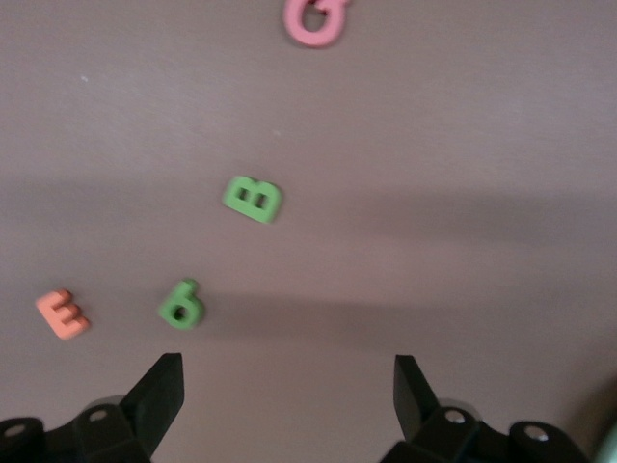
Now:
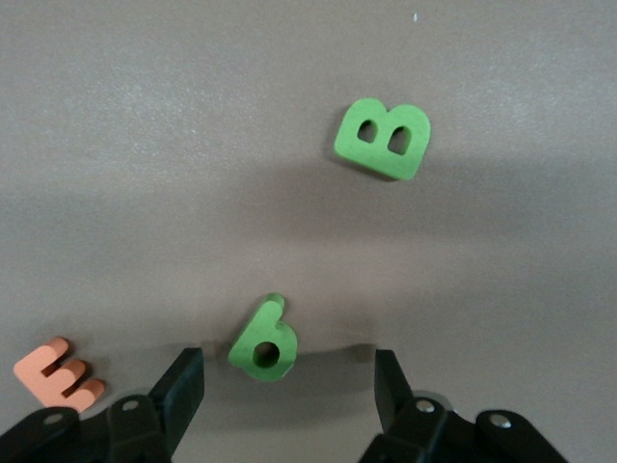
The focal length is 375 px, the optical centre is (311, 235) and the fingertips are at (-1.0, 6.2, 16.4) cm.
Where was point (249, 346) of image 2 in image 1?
[169, 307]
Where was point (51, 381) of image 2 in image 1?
[57, 313]
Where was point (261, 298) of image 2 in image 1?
[181, 280]
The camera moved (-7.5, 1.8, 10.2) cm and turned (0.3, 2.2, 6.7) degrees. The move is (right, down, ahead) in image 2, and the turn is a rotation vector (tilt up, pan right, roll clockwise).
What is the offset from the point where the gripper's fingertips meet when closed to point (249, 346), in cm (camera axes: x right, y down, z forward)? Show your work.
In image 1: (169, 307)
Lens distortion: small
With the camera's turn undone = (169, 307) rotated by (-0.3, -2.2, -6.7) degrees = (162, 327)
Disparity in x = 162 - 249 = -87 px
Pixels from centre = 162 - 311 = -149 px
Depth = (focal length · move right - pixels from centre · move ahead) / disparity = (375 · (-7.5) - (-149) · 10.2) / (-87) = (-2812.5 - (-1519.8)) / (-87) = -1292.7 / (-87) = 14.9 cm
Right of the camera = (x - centre x) · depth / focal length = (249 - 311) · 14.9 / 375 = -2.5 cm
Down from the camera = (y - centre y) · depth / focal length = (346 - 235) · 14.9 / 375 = 4.4 cm
From the fingertips = (right, down, depth) - fingertips = (-2.5, 4.4, 14.9) - (-1.0, 6.2, 16.4) = (-1.5, -1.8, -1.5) cm
If I closed now, would that point be between the fingertips? no
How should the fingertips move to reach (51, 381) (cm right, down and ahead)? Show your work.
In image 1: (57, 313)
Lens distortion: small
With the camera's turn undone = (57, 313) rotated by (-0.3, -2.2, -6.7) degrees = (47, 348)
Disparity in y = 348 - 381 = -33 px
Pixels from centre = 348 - 235 = 113 px
Depth = (focal length · move down - pixels from centre · move ahead) / disparity = (375 · 1.8 - 113 · 10.2) / (-33) = (675 - 1152.6) / (-33) = -477.6 / (-33) = 14.5 cm
Right of the camera ≈ -10.2 cm
Down from the camera ≈ 5.7 cm
From the fingertips = (right, down, depth) - fingertips = (-10.2, 5.7, 14.5) - (-1.0, 6.2, 16.4) = (-9.2, -0.5, -1.9) cm
If I closed now, would that point be between the fingertips? no
